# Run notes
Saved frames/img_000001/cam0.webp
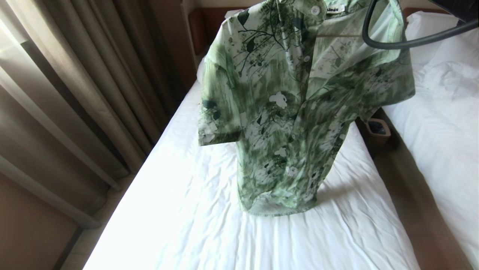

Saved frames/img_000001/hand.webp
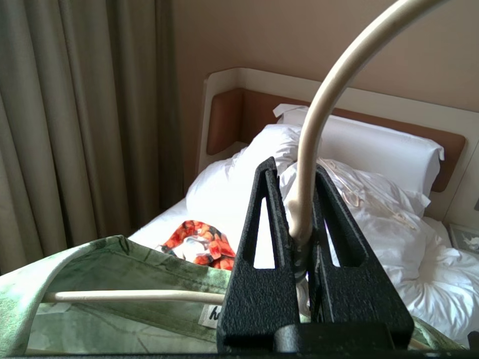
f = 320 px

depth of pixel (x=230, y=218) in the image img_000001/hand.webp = 1.12 meters
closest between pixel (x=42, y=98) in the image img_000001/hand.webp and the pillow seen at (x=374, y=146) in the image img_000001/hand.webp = the pillow seen at (x=374, y=146) in the image img_000001/hand.webp
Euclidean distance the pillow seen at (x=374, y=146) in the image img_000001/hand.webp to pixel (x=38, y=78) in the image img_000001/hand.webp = 1.45 meters
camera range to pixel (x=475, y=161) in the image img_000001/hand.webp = 1.37 meters
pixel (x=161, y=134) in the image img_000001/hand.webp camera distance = 2.12 meters
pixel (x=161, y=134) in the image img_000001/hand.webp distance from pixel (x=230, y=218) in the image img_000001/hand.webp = 1.18 meters
